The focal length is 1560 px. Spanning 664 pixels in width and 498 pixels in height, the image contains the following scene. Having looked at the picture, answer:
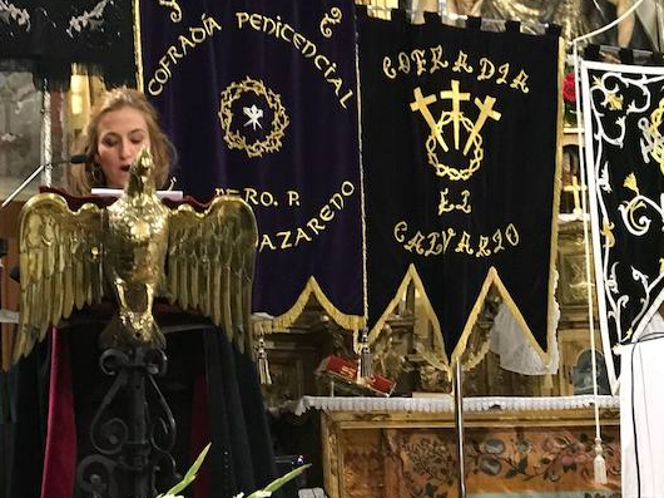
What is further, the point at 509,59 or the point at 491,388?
the point at 491,388

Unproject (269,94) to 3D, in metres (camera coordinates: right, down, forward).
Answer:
(-0.21, -0.52, 5.32)

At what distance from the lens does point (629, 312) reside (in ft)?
18.2

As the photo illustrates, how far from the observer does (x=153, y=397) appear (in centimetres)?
349

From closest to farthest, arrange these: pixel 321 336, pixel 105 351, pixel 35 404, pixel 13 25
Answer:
pixel 105 351 → pixel 35 404 → pixel 13 25 → pixel 321 336

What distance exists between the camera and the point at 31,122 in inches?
215

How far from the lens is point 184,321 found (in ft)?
11.0

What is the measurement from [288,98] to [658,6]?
13.2 ft

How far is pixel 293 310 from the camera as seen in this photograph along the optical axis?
5.23 m

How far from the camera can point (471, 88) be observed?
5.69m

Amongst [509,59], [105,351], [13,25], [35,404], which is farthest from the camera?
[509,59]

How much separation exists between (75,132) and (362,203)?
43.3 inches

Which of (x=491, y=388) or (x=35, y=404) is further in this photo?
(x=491, y=388)

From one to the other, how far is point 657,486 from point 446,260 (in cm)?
191

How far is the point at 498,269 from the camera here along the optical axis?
563cm

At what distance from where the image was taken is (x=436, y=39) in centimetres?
565

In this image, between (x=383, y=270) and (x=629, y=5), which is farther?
(x=629, y=5)

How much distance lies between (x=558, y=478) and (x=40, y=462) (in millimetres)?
3200

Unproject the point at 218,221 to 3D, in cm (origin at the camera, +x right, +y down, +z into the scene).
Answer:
(-24, -6, 328)

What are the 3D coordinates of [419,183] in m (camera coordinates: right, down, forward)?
(0.31, -0.23, 5.58)

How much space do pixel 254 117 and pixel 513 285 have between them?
1134 millimetres

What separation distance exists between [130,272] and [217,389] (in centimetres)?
56

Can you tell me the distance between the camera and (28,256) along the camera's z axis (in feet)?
10.3
